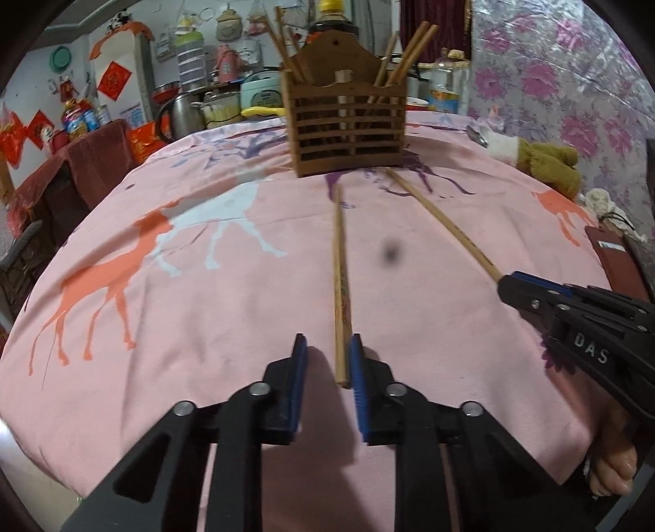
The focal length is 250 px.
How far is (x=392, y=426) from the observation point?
6.6 cm

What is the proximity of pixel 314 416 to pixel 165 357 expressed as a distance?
0.314ft

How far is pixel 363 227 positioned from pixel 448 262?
7.6 centimetres

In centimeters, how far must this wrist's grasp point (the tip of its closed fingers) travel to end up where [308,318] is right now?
2.2

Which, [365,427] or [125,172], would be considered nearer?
[365,427]

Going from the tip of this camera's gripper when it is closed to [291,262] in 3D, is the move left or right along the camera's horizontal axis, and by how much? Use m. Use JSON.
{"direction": "left", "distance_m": 0.027}

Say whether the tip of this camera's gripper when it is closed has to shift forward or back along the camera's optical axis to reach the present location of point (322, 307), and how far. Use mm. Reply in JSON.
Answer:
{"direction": "forward", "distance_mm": 20}

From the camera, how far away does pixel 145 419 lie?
9.3cm

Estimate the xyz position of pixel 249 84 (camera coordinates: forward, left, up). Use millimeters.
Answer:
(708, 301, 733)

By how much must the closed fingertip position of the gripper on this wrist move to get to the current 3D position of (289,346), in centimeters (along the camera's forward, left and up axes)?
(0.1, 2.1, -0.2)

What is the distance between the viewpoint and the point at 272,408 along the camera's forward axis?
0.234 feet

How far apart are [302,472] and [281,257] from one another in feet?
0.47

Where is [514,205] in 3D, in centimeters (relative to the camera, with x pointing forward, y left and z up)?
(23.3, -22.3, 8.8)

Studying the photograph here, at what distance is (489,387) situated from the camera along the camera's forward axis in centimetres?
10.4

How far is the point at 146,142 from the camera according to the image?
137.7 cm

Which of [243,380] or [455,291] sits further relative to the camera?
[455,291]

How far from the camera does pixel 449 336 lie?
13.0 centimetres

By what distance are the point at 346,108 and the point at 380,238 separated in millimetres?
170

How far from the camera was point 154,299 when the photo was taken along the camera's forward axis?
6.15 inches

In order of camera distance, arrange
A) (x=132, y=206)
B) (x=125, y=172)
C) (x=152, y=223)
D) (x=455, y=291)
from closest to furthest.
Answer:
(x=455, y=291), (x=152, y=223), (x=132, y=206), (x=125, y=172)

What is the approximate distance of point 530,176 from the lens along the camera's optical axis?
30.8 cm

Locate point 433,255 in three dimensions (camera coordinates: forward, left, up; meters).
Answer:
(0.180, -0.079, 0.018)

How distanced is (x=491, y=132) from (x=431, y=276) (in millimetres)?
388

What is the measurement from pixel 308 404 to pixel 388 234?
0.14m

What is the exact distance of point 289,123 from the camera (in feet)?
0.81

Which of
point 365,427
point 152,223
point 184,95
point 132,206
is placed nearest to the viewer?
point 365,427

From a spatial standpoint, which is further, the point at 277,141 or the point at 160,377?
the point at 277,141
